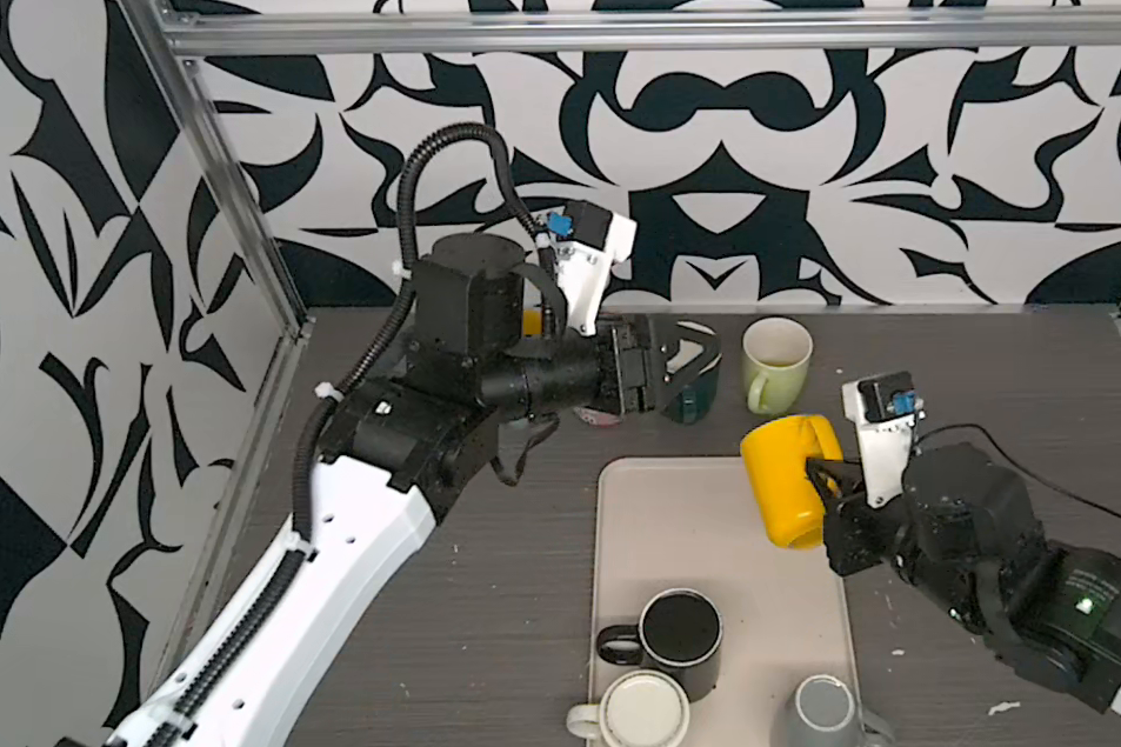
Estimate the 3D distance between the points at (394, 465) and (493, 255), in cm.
13.9
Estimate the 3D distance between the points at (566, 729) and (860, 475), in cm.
39.8
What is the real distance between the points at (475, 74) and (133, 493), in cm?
58.2
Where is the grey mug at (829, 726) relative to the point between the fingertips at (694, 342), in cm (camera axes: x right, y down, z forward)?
11.9, 32.8, 8.3
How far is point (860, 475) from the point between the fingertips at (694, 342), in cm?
16.3
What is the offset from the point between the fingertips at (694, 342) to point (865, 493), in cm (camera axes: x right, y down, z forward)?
12.1, 11.1, -5.7
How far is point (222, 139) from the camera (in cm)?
105.7
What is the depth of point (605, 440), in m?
1.105
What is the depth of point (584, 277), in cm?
62.9
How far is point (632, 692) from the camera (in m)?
0.816
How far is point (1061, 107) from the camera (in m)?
1.042
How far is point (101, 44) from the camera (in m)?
0.895
